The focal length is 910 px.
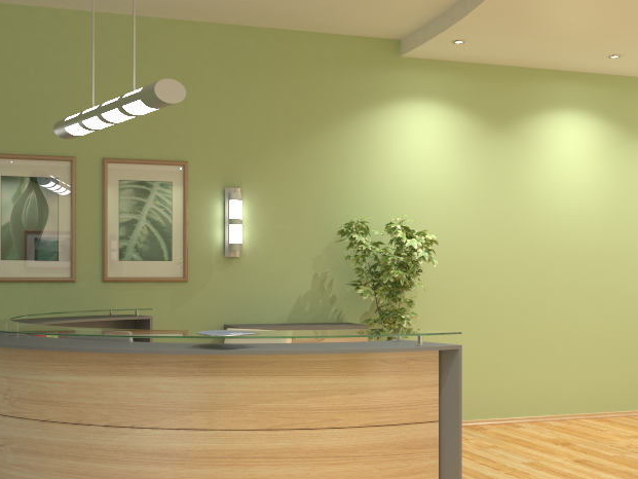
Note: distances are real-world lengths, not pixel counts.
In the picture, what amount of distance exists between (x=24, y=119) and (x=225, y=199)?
1.72 metres

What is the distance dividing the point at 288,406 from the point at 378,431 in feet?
1.40

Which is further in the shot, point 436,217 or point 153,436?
point 436,217

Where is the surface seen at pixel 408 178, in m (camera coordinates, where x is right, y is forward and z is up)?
(0.80, 8.26, 0.55)

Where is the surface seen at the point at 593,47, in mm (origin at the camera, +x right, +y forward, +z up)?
(2361, 7997, 1648)

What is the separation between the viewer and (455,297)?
8.39 m

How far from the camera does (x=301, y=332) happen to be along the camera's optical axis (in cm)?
409

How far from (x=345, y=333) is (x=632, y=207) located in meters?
5.93

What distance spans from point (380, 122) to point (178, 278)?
7.52 feet

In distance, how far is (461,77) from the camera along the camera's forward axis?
849 cm

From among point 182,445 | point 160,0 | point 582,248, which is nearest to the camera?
point 182,445

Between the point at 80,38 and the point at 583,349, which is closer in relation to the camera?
the point at 80,38

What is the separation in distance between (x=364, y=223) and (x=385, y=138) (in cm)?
87

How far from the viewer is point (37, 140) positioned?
714 cm

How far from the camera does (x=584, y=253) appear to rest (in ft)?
29.2

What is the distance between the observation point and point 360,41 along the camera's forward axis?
8.14 metres

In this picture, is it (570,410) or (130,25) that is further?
(570,410)

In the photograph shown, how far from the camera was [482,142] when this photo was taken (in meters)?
8.54

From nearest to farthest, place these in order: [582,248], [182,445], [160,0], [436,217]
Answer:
[182,445] < [160,0] < [436,217] < [582,248]

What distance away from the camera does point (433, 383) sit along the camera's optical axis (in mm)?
4139

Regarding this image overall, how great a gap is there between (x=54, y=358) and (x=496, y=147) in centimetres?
552

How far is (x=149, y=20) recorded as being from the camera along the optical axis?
24.6 ft

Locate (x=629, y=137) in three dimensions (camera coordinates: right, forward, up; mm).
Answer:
(3054, 9122, 1003)
